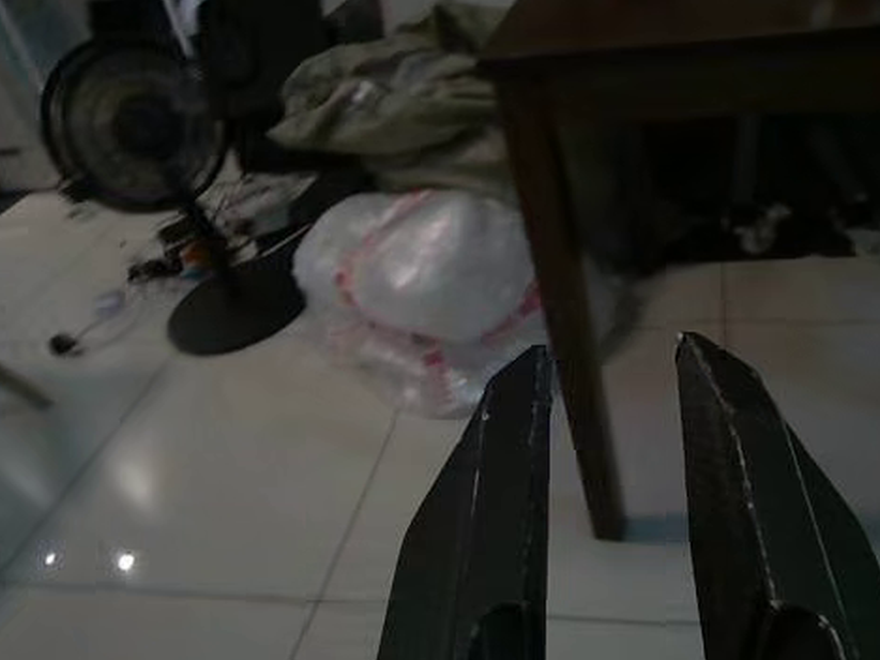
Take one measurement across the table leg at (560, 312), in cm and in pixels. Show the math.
True size ≈ 4.5 cm
Edges: (544, 316), (588, 307)
Size in pixels = √((588 − 544)² + (316 − 307)²) = 45 px
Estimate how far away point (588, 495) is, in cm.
92.2
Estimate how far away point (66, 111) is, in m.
1.220
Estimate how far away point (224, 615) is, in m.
0.969
